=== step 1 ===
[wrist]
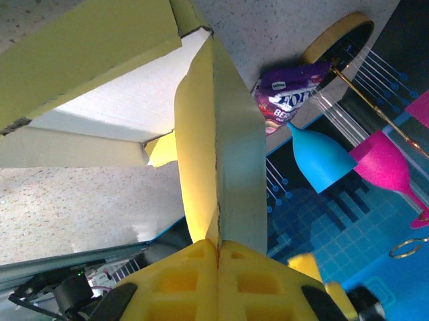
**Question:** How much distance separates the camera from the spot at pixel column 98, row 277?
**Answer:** About 69.3 cm.

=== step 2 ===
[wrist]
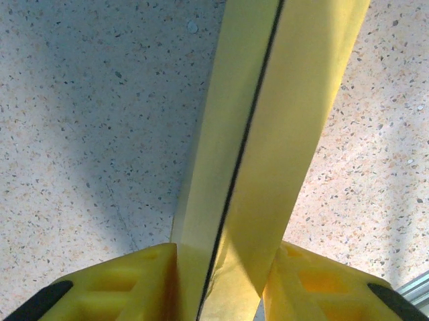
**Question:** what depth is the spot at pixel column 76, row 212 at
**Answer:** About 22.6 cm.

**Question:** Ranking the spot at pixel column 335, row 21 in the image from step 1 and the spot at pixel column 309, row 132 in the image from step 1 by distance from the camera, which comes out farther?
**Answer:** The spot at pixel column 309, row 132 in the image from step 1.

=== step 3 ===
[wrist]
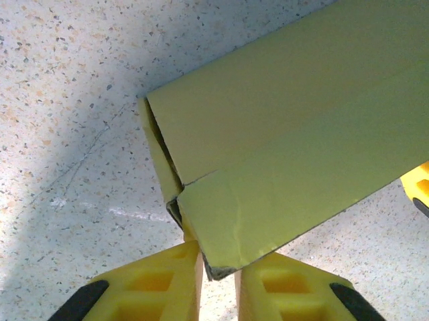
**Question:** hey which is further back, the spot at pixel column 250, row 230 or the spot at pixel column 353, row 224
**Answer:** The spot at pixel column 353, row 224.

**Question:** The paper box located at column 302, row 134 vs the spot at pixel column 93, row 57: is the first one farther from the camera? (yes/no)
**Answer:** No.

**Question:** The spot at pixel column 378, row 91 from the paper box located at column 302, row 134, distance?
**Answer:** About 3.2 cm.

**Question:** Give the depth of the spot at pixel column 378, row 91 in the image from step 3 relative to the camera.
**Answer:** About 8.9 cm.

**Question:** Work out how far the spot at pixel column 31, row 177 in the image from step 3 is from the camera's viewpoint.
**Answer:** About 19.6 cm.

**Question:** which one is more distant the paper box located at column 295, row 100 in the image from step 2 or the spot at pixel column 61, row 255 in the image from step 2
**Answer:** The spot at pixel column 61, row 255 in the image from step 2.

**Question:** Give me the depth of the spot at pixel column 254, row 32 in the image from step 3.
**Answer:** About 20.3 cm.

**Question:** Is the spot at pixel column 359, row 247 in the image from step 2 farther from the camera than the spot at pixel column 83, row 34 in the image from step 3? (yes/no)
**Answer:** Yes.

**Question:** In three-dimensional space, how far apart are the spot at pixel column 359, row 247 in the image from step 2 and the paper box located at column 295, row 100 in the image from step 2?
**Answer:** About 21.8 cm.

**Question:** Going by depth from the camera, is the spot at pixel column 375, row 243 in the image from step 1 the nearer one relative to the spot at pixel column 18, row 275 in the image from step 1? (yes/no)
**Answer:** No.

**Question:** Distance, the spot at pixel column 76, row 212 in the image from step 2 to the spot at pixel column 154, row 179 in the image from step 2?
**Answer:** About 7.8 cm.

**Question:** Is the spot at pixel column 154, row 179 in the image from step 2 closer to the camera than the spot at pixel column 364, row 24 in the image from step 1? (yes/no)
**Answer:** Yes.

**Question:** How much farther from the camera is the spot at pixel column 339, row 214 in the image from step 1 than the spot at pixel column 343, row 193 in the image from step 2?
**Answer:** 54.5 cm.

